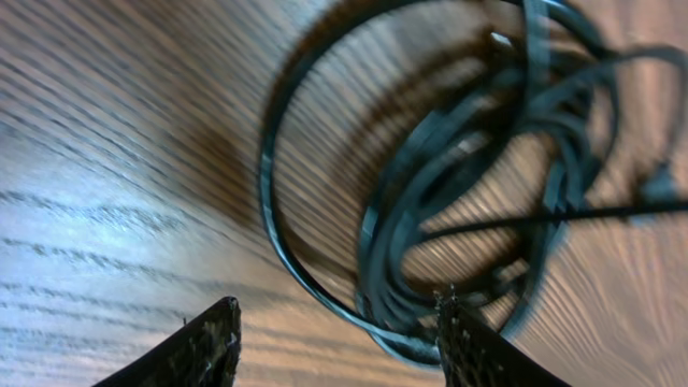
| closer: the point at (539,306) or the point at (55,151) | the point at (55,151) |
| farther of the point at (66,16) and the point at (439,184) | the point at (439,184) |
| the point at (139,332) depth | 12.0 cm |
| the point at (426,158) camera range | 11.9 cm |
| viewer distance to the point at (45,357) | 11.3 cm |
